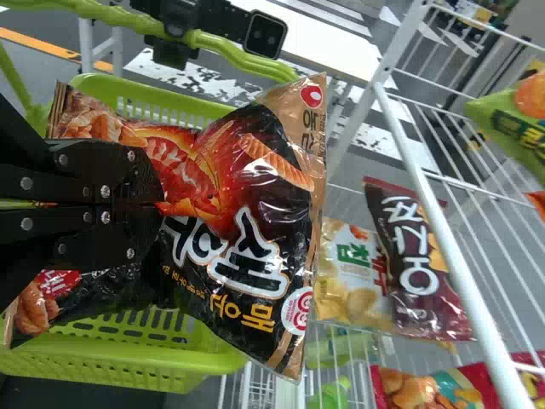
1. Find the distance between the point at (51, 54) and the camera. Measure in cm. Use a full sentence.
The distance from the camera to the point at (51, 54) is 191cm.
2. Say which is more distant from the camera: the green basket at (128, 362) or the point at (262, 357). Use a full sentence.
Seen from the camera, of the green basket at (128, 362) and the point at (262, 357) the further one is the green basket at (128, 362).
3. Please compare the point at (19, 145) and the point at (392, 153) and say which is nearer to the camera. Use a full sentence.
When the point at (19, 145) and the point at (392, 153) are compared by distance to the camera, the closer is the point at (19, 145).
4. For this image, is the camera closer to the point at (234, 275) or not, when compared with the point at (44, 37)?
yes
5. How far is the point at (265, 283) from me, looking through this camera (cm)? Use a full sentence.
In camera coordinates, the point at (265, 283) has a depth of 17cm.
